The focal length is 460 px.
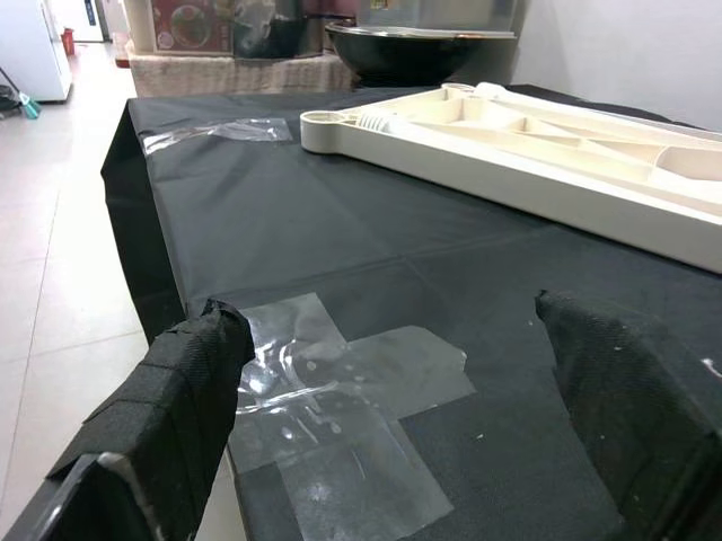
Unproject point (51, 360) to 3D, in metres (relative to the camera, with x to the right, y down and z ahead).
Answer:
(-0.808, 0.226, 1.132)

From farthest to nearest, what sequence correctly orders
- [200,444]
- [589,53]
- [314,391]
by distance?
[589,53]
[314,391]
[200,444]

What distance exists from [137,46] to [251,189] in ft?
3.022

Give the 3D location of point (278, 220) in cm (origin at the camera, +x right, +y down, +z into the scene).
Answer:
(-7.9, -4.1, 37.6)

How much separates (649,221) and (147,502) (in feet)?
1.290

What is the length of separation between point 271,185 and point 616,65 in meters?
0.775

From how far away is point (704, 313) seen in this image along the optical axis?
0.977 ft

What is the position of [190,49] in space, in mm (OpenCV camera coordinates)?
(-450, -537, 1108)

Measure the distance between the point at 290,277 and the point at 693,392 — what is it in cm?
26.2

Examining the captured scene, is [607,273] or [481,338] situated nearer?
[481,338]

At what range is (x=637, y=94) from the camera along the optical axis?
2.810 feet

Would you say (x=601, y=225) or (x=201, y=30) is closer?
(x=601, y=225)

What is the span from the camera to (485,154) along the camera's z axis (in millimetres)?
435

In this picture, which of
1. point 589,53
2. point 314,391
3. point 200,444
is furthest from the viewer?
point 589,53

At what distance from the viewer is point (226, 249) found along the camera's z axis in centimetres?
33.1

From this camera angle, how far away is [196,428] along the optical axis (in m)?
0.074

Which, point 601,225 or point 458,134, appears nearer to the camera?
point 601,225

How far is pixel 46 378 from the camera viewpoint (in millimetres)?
1082

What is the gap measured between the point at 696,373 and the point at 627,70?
98.4cm

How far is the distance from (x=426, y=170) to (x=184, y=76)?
895 mm

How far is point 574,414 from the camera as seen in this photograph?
0.290 ft

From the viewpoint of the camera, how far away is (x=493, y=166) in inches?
16.66

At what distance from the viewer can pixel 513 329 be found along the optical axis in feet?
0.894
